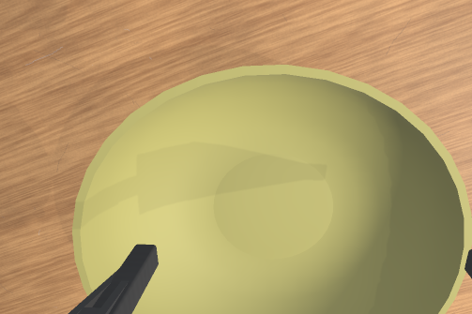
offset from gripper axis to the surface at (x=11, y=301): left by 17.1 centimetres and down by 8.4 centimetres
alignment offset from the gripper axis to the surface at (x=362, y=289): right by 3.4 centimetres and down by 6.1 centimetres
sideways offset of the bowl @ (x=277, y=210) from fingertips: left by 1.2 centimetres
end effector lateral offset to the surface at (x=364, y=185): right by 3.2 centimetres
